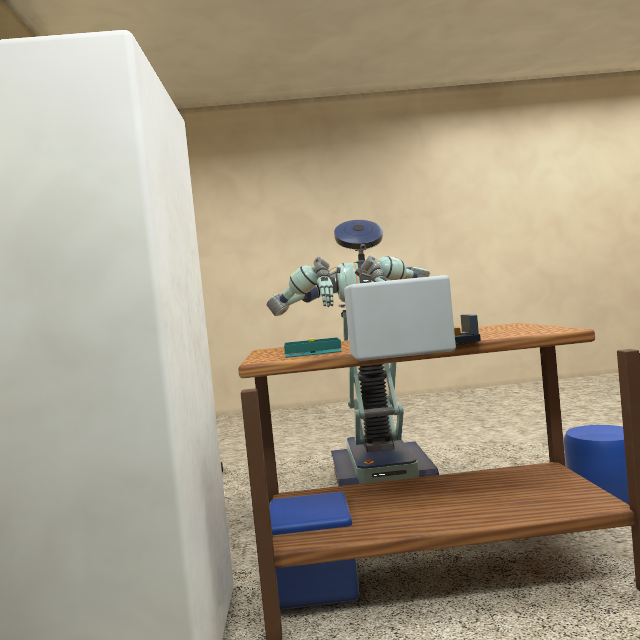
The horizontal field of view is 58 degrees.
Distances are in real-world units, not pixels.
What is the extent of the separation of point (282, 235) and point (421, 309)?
412.0 cm

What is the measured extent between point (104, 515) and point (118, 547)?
89 millimetres

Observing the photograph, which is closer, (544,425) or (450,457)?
(450,457)

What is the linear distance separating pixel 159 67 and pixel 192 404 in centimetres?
393.1

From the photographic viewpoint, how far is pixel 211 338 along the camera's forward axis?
5833 millimetres

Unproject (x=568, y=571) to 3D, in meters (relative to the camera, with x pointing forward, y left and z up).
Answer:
(2.075, -0.894, -0.905)

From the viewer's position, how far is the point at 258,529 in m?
1.81

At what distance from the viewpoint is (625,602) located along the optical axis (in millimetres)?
1846

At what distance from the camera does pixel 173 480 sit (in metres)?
1.47

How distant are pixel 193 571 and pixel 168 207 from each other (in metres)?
1.00

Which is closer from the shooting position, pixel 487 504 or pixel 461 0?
pixel 487 504

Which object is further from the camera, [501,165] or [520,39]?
[501,165]

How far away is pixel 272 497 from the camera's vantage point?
2410mm

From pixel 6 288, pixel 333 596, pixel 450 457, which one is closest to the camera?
pixel 6 288

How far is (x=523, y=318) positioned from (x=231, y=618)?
477.8cm

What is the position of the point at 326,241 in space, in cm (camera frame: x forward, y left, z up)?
(585.8, -6.6, 79.7)

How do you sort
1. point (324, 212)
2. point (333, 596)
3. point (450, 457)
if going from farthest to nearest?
point (324, 212), point (450, 457), point (333, 596)

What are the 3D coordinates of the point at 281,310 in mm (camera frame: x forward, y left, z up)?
(2887, 193, 48)

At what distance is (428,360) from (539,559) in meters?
3.80

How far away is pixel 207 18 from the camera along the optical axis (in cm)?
403.6

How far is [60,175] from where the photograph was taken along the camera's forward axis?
56.35 inches

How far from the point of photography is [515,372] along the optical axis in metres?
5.99

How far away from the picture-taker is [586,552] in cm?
220.4
